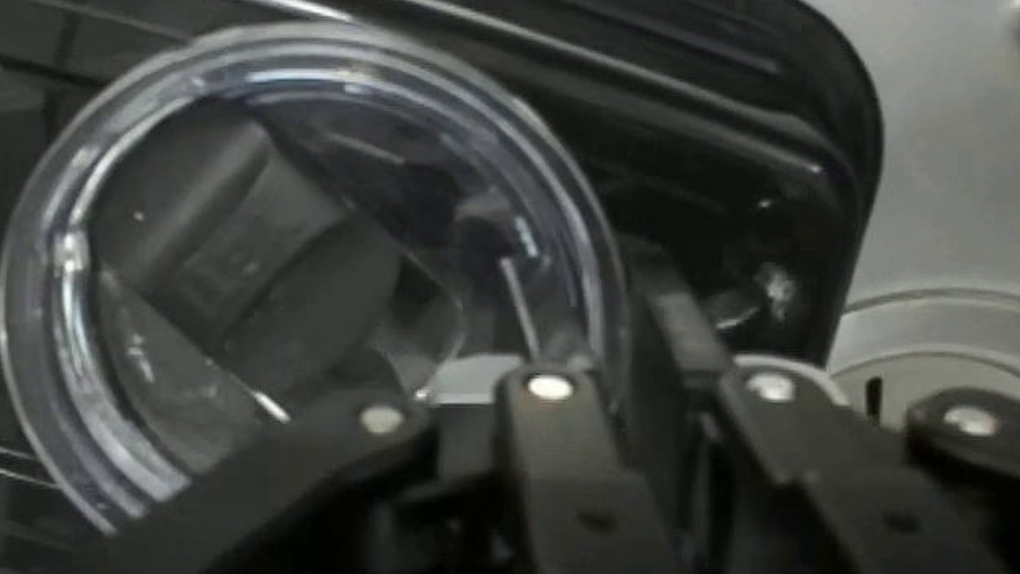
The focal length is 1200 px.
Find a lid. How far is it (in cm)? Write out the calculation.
Pixel: (308, 227)
Edge pixels: (1, 332), (564, 152)
Size in the image = √((564 - 1)² + (332 - 152)²) = 591 px
Physical size ≈ 9.1 cm
Distance from the camera = focal length × physical size / size in the image = 1200 × 9.1 / 591 = 18.5 cm
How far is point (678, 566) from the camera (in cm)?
9.3
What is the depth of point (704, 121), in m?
0.178
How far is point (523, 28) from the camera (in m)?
0.176
